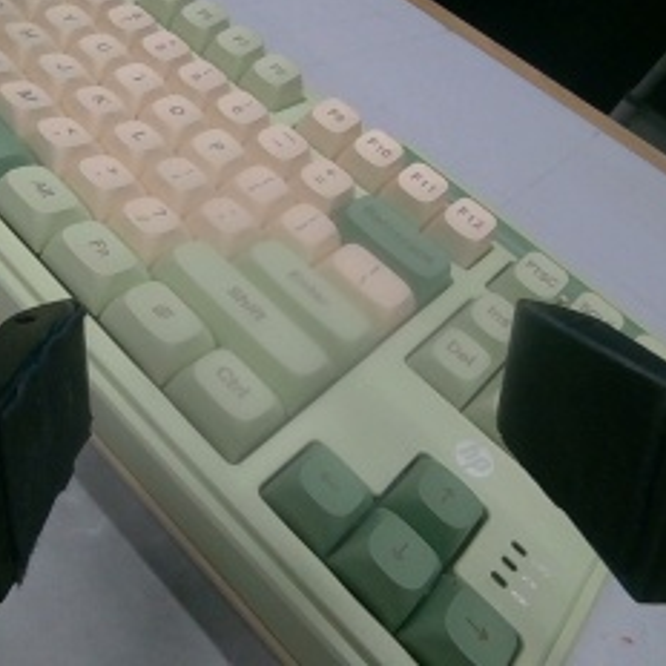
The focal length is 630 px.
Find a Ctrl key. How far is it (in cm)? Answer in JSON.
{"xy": [222, 397], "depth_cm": 13.3}
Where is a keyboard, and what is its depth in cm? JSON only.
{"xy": [122, 167], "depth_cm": 17.0}
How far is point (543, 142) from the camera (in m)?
0.345
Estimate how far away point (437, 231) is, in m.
0.192
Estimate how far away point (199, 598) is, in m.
0.133
